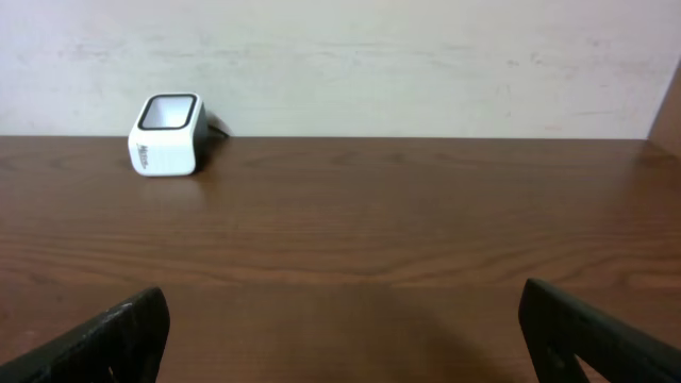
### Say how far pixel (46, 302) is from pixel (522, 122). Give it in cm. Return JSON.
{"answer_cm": 67.1}

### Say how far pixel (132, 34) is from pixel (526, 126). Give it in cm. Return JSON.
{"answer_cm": 65.2}

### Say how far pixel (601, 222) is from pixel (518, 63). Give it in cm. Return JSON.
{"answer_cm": 27.6}

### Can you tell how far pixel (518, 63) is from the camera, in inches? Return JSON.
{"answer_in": 21.0}

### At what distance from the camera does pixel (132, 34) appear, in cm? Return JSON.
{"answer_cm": 52.3}

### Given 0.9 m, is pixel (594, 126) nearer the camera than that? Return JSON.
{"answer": true}

